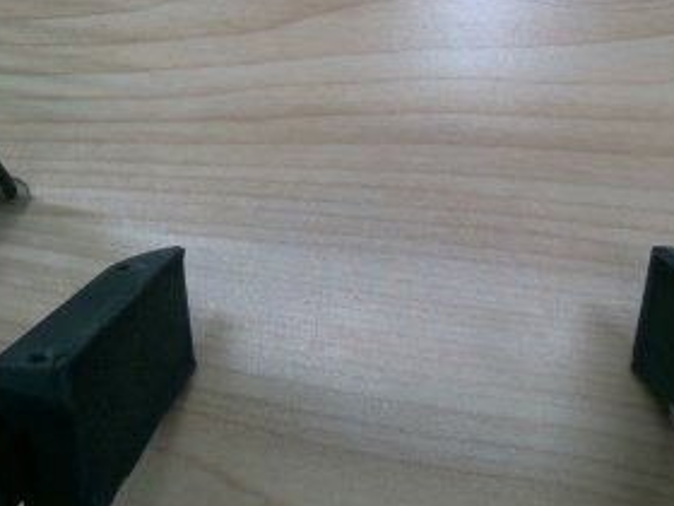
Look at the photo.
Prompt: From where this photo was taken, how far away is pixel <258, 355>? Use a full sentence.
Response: Pixel <258, 355> is at a depth of 0.113 m.

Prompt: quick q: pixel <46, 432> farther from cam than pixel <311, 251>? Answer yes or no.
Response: no

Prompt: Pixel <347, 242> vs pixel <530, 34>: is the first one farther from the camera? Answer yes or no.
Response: no

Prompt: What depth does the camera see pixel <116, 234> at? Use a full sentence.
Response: The depth of pixel <116, 234> is 0.129 m.

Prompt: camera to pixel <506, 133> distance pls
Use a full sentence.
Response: The camera is separated from pixel <506, 133> by 0.131 m.

